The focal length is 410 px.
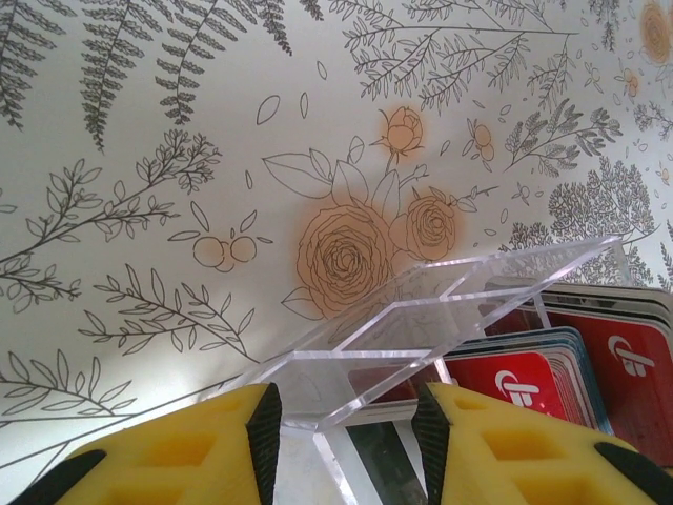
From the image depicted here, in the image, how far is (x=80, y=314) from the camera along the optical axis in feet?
0.346

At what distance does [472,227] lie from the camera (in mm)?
178

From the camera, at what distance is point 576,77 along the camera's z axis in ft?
0.730

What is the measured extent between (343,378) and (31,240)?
86 mm

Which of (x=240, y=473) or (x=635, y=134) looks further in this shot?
(x=635, y=134)

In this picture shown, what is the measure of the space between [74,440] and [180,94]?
3.86 inches

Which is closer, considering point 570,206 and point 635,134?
point 570,206

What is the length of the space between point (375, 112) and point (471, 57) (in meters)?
0.063

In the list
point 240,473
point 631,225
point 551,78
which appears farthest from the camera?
point 631,225

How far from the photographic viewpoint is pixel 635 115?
0.830ft

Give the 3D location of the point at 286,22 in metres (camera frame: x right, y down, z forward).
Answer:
(-0.018, -0.078, 0.137)

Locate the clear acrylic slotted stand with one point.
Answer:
[420, 316]

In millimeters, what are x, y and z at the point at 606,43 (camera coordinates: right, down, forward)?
(157, -123, 239)

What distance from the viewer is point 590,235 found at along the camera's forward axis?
0.223 meters

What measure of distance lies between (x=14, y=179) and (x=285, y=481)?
0.115 m

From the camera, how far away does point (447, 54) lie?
0.571ft

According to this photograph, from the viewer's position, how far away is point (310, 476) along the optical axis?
0.445 ft

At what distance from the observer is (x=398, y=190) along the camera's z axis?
0.158m
